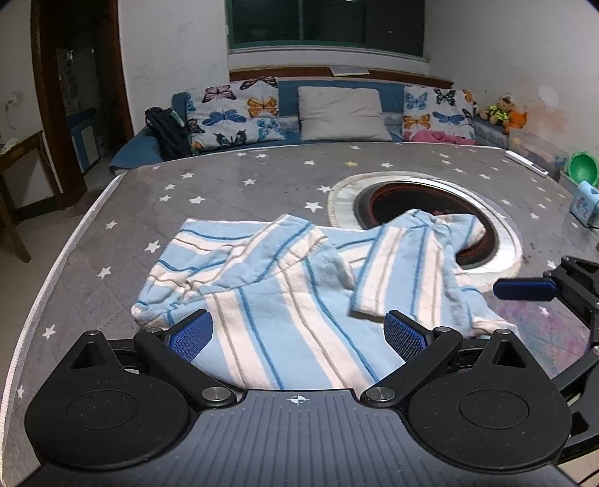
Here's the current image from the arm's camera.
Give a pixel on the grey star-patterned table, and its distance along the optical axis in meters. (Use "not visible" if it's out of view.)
(x=225, y=187), 0.449m
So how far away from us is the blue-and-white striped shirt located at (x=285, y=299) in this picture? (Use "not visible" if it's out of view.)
0.244m.
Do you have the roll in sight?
No.
